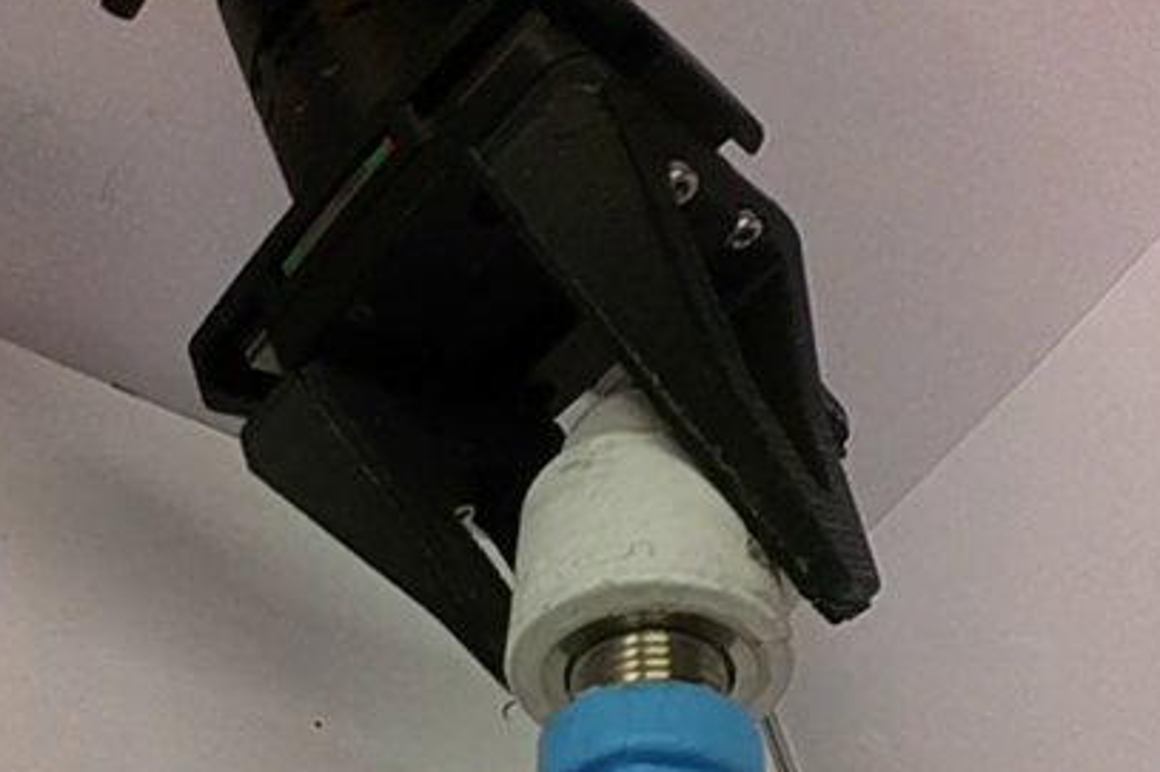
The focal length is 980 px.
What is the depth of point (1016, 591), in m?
0.70
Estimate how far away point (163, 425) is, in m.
0.57
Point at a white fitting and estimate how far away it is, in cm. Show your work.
Position in the image: (628, 536)
Edge pixels: (520, 555), (762, 555)
Span in pixels = 762 - 520 = 242 px
Real span ≈ 3.1 cm
Distance from the camera = focal length × real span / span in pixels = 980 × 3.1 / 242 = 12.6 cm
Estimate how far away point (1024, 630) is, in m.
0.68
